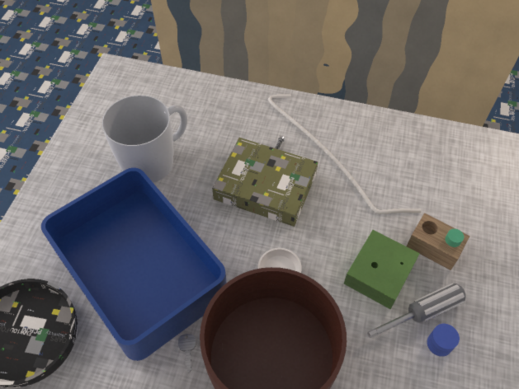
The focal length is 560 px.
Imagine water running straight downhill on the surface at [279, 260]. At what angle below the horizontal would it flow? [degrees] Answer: 0
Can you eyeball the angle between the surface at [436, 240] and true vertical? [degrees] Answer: 90
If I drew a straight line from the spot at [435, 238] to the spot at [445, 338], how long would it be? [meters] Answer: 0.128
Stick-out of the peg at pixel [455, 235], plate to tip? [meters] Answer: 0.012
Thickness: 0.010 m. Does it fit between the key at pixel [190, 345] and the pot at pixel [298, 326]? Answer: Yes
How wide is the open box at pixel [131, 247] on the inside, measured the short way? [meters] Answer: 0.134
